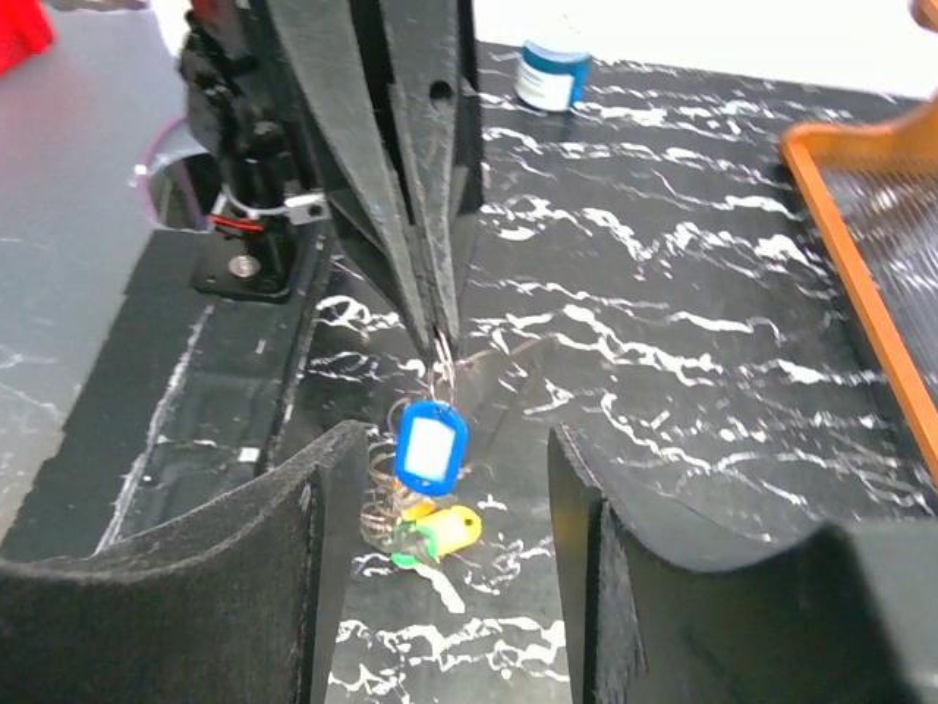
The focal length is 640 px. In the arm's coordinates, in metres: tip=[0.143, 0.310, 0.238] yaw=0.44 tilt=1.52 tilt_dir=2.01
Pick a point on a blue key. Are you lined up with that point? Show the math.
Blue key: at (431, 446)
Spot straight below the gripper: (429, 653)
Gap right in the picture ≈ -0.004 m
Gap up in the picture ≈ 0.020 m
Picture right, in the arm's axes = (cos(yaw), sin(yaw)) = (cos(0.44), sin(0.44)) = (0.905, 0.426)
Picture up, in the arm's axes = (-sin(yaw), cos(yaw)) = (-0.426, 0.905)
Move = gap right × picture right + gap up × picture up = -0.004 × (0.905, 0.426) + 0.020 × (-0.426, 0.905) = (-0.012, 0.016) m
Target = tip + move = (0.143, 0.310) + (-0.012, 0.016) = (0.131, 0.326) m
Distance to move = √((-0.012)² + 0.016²) = 0.02000 m
Lined up (within 0.02 m)? 0.02000 ≥ 0.02, so no
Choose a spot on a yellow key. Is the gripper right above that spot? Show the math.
Yellow key: at (447, 531)
Spot straight below the gripper: (429, 653)
Gap right in the picture ≈ 0.008 m
Gap up in the picture ≈ 0.059 m
Picture right, in the arm's axes = (cos(yaw), sin(yaw)) = (cos(0.44), sin(0.44)) = (0.905, 0.426)
Picture up, in the arm's axes = (-sin(yaw), cos(yaw)) = (-0.426, 0.905)
Move = gap right × picture right + gap up × picture up = 0.008 × (0.905, 0.426) + 0.059 × (-0.426, 0.905) = (-0.018, 0.057) m
Target = tip + move = (0.143, 0.310) + (-0.018, 0.057) = (0.125, 0.367) m
Distance to move = √((-0.018)² + 0.057²) = 0.060 m
Lined up (within 0.02 m)? 0.060 ≥ 0.02, so no
